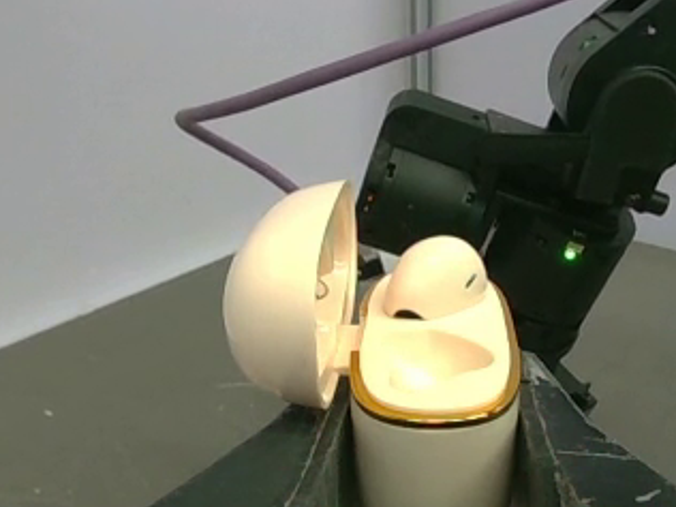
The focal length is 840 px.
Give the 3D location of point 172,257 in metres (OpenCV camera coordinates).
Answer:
(-0.164, 0.005, 0.862)

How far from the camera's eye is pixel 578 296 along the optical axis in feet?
1.186

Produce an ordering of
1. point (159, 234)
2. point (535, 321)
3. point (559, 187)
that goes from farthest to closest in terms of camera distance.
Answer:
point (159, 234)
point (535, 321)
point (559, 187)

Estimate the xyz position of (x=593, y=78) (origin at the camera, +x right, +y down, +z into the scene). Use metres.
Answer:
(0.100, -0.069, 0.319)

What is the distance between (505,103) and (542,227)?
0.669m

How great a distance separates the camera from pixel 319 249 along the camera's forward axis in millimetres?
111

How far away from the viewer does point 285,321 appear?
105 millimetres

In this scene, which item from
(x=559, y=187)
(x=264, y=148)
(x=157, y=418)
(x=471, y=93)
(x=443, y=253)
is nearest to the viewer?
(x=443, y=253)

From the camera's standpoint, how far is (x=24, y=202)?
737mm

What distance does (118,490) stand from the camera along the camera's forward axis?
0.530 metres

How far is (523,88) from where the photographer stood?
3.177 ft

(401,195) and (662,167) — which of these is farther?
(401,195)

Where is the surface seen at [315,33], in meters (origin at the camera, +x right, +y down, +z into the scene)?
(-0.023, -0.242, 0.929)

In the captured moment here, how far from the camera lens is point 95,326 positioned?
0.744m

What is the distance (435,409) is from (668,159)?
25.0cm

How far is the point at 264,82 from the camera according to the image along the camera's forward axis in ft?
2.926

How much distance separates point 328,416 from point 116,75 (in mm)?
709

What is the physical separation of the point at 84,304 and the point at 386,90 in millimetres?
449

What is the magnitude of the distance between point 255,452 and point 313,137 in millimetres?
878

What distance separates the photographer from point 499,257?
0.365 metres

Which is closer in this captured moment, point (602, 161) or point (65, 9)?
point (602, 161)

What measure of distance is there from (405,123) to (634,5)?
10.6 cm

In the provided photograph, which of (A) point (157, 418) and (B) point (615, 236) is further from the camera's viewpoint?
(A) point (157, 418)
